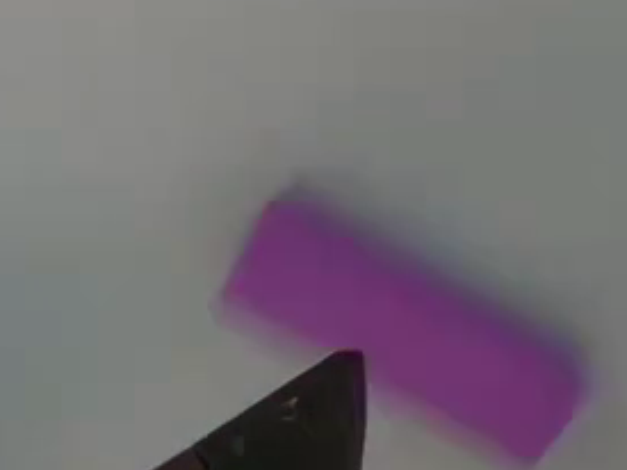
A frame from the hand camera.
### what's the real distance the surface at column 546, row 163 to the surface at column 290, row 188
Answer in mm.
52 millimeters

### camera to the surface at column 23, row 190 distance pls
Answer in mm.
170 millimeters

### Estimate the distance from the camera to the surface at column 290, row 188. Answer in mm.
156 millimeters

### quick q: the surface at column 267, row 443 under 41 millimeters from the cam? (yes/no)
No

